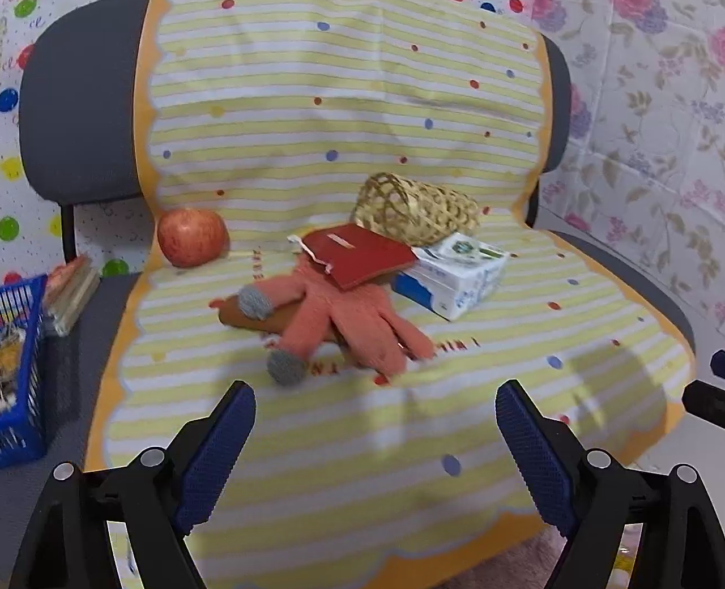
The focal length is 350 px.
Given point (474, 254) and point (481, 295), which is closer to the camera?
point (481, 295)

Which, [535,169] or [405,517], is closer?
[405,517]

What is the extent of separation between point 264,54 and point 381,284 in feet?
0.914

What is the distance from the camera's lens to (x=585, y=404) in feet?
0.725

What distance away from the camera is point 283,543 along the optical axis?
13.9 centimetres

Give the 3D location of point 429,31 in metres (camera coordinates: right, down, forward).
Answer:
(0.085, -0.346, 0.360)

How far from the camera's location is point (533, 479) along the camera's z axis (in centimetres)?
7.6

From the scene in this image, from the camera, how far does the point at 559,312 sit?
32.2 cm

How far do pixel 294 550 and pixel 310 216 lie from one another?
36.5 cm

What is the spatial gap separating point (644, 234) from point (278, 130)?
698mm

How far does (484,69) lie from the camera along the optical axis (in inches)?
15.69

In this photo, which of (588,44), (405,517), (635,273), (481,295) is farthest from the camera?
(588,44)

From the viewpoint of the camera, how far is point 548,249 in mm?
450

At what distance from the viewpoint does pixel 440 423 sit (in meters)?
0.205

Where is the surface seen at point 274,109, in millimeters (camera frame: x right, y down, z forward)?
(-96, -199, 330)

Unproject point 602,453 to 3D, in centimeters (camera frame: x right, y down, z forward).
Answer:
(5.9, 4.0, 6.5)

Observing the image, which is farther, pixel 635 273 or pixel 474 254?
pixel 635 273

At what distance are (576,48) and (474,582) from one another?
905 millimetres

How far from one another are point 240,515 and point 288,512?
0.026 meters

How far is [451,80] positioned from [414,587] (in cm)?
51.5

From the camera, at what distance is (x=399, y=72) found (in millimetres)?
362

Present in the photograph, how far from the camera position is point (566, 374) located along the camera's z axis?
0.809 ft

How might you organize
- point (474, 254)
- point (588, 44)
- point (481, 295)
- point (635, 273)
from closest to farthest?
point (481, 295)
point (474, 254)
point (635, 273)
point (588, 44)
